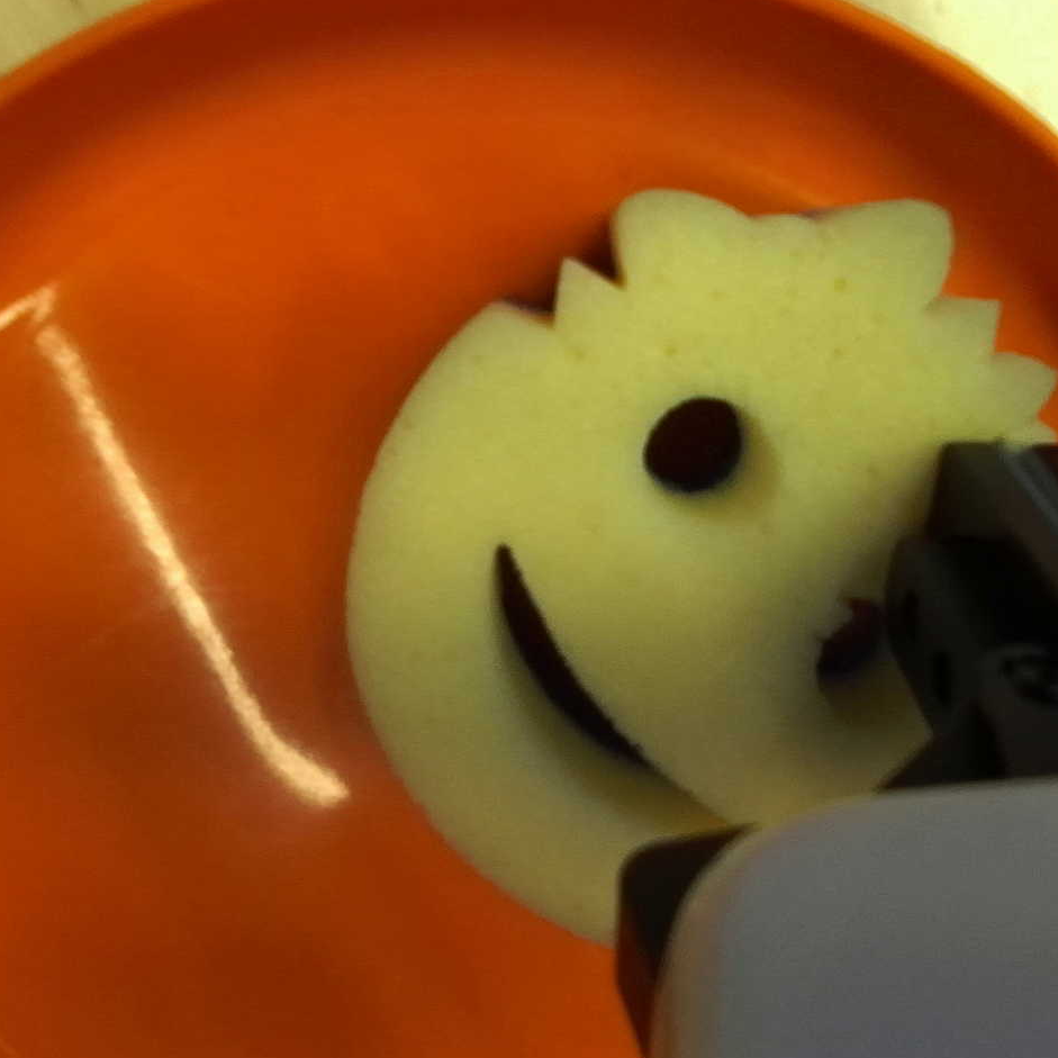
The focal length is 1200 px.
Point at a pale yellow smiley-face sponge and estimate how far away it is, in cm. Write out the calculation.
Location: (530, 468)
Opposite edges: (383, 745), (997, 325)
Span in the image = sqrt((997 - 383)**2 + (745 - 325)**2) = 744 px
Physical span ~ 9.9 cm
Depth = focal length * physical span / span in the image = 1200 * 9.9 / 744 = 16.0 cm
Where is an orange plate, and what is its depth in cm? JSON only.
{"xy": [190, 197], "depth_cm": 18.0}
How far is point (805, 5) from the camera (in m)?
0.154
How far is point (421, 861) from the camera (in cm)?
21.7
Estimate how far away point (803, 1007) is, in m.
0.067
